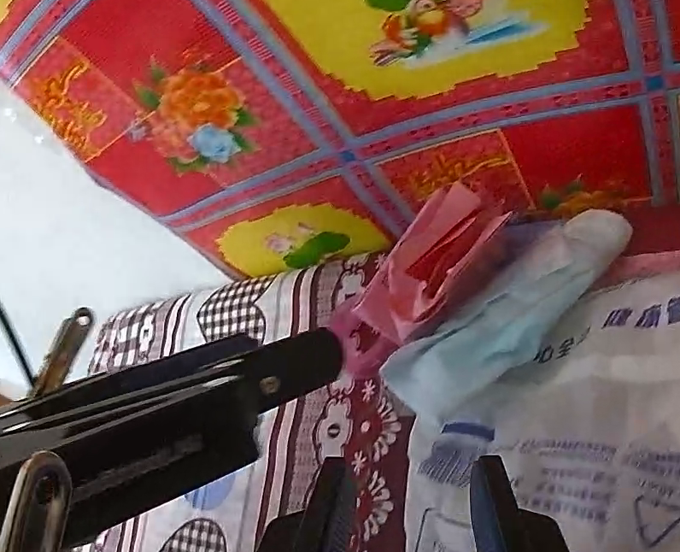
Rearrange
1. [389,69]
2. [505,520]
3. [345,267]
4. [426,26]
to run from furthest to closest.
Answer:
[345,267], [389,69], [426,26], [505,520]

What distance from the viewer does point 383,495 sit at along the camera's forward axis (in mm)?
235

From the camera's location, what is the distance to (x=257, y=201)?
30.1 cm

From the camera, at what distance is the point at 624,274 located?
22.4 centimetres

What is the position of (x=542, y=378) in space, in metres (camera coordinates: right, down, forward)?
(0.075, 0.037, 0.184)

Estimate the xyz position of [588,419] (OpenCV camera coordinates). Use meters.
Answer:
(0.077, 0.044, 0.146)

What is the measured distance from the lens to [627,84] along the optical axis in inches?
7.31

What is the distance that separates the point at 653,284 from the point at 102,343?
0.462m

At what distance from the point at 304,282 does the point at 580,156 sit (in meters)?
0.183

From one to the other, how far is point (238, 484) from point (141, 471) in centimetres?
20.7

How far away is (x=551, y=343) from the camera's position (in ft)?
0.619

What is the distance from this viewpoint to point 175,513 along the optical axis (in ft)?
0.998

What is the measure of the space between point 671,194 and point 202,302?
321mm

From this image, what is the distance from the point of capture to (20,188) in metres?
0.333

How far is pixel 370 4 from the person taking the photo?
0.184 m

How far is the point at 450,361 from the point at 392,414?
62 millimetres

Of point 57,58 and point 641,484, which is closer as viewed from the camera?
point 641,484

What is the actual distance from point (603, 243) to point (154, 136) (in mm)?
223

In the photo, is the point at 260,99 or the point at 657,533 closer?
the point at 657,533

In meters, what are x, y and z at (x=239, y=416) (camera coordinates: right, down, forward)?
(-0.023, 0.030, 0.113)

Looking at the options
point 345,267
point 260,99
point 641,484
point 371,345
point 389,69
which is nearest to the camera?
point 641,484

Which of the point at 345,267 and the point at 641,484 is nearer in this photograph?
the point at 641,484

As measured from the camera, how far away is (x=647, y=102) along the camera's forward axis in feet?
0.624
